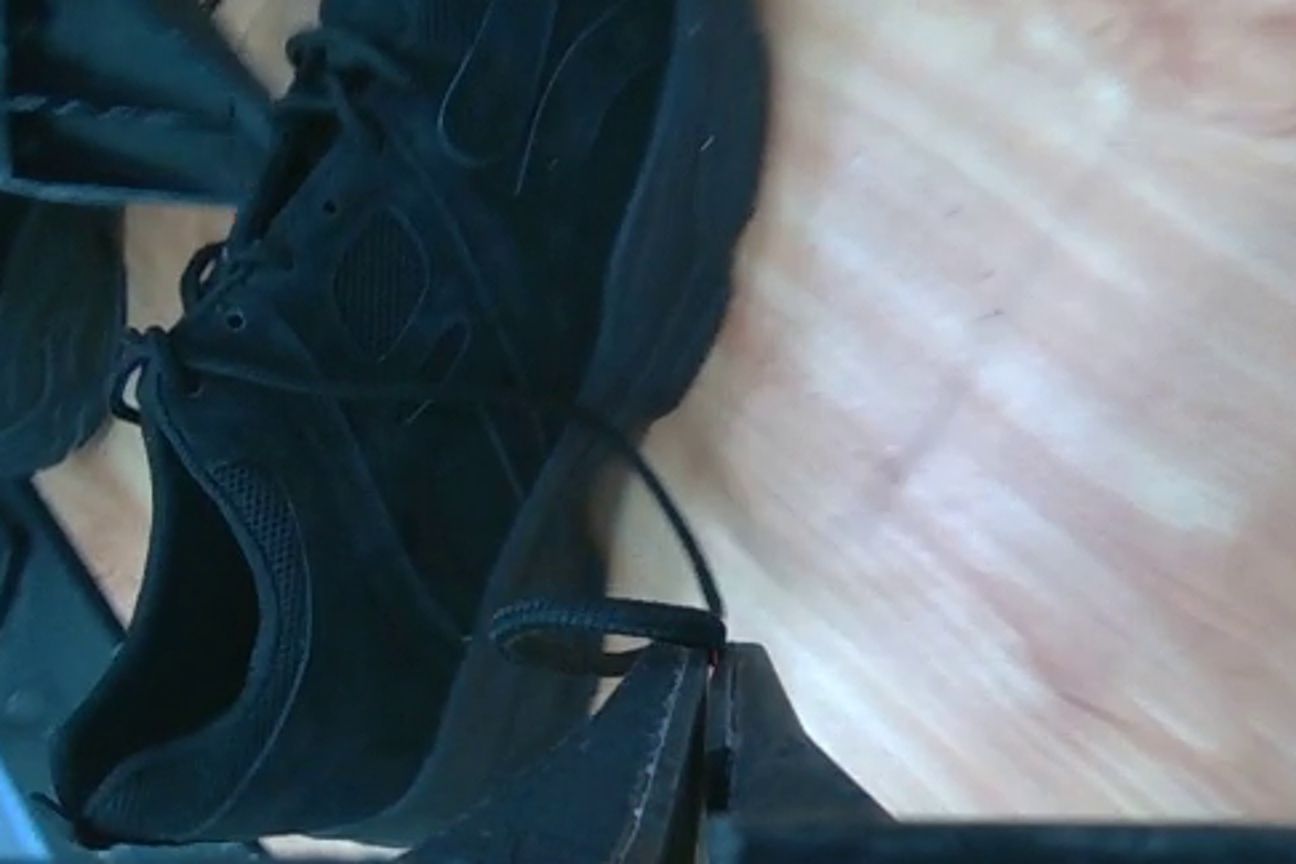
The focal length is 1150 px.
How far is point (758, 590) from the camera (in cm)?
27.9
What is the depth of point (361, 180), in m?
0.238
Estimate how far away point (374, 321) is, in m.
0.239
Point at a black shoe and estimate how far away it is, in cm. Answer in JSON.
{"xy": [460, 294], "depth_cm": 24.3}
